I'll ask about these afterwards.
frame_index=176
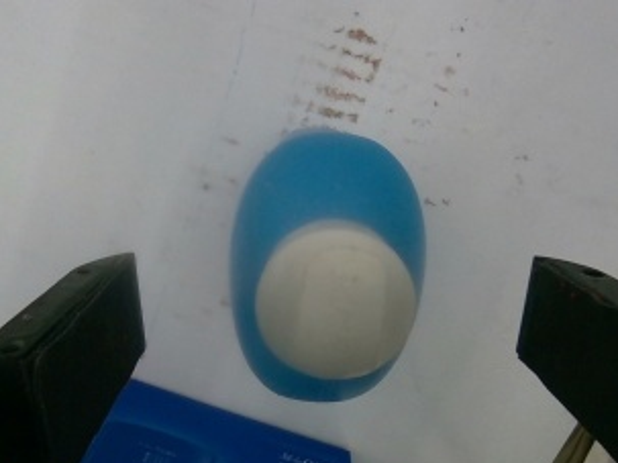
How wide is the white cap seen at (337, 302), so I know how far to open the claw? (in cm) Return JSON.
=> {"result_cm": 3.2}
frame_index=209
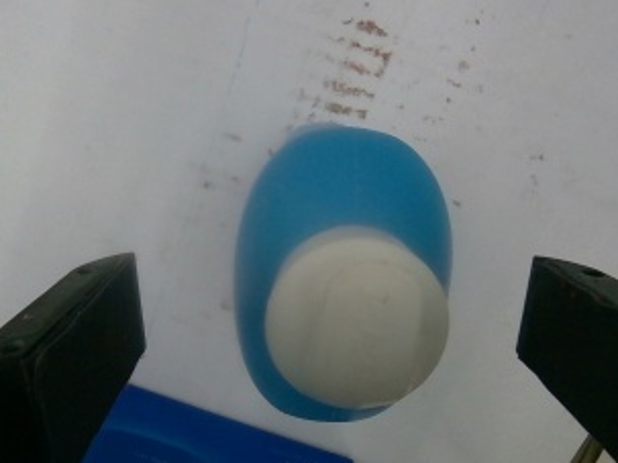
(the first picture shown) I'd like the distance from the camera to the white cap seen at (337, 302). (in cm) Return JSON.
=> {"result_cm": 8.3}
